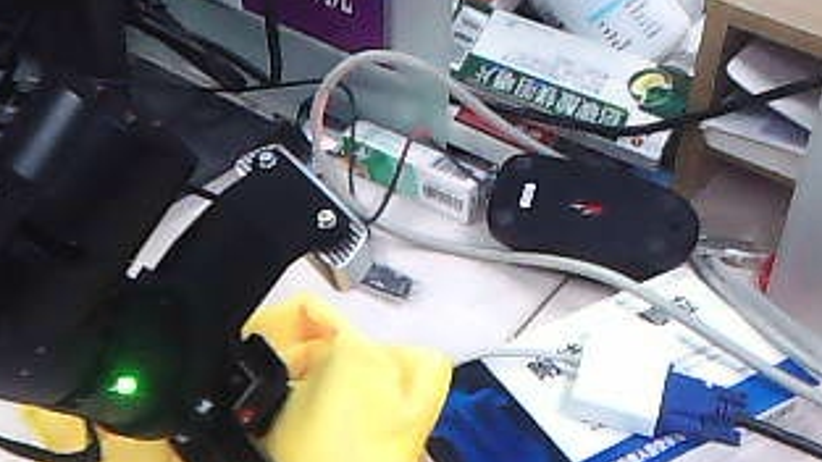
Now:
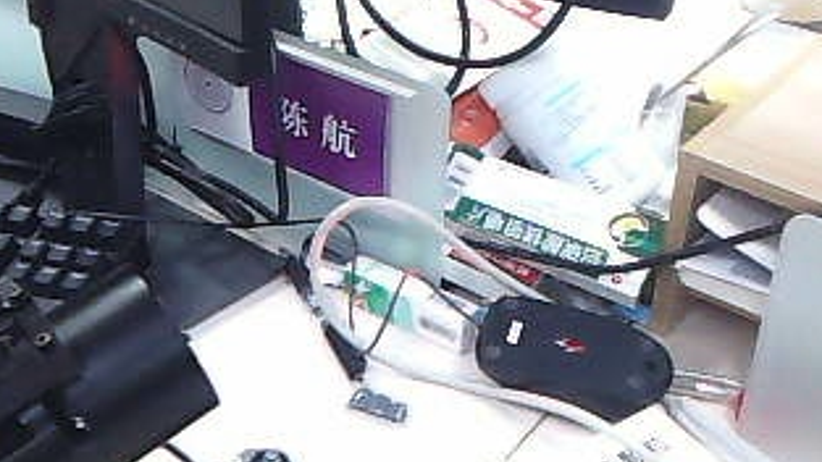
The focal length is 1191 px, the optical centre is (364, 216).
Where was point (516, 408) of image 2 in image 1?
[531, 273]
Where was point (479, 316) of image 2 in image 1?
[488, 181]
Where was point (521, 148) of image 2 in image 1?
[533, 1]
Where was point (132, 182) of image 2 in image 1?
[113, 43]
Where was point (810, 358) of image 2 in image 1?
out of view
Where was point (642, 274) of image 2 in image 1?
[664, 135]
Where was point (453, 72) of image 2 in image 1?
out of view
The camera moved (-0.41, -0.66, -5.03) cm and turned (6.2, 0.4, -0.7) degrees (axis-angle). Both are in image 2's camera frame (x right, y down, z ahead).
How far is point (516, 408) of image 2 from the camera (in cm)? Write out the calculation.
Same point in image 1: (531, 273)
Lens distortion: small
Without the rotation = (531, 273) rotated by (-6.2, -0.4, 0.7) degrees = (523, 405)
Parallax in x = 523 - 516 = 7 px, too small to triangulate
Estimated depth ≈ 70.0 cm
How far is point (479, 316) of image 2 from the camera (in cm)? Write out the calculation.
Same point in image 1: (488, 181)
Lens distortion: small
Without the rotation = (488, 181) rotated by (-6.2, -0.4, 0.7) degrees = (480, 312)
Parallax in y = 312 - 316 = -4 px, too small to triangulate
Estimated depth ≈ 72.9 cm
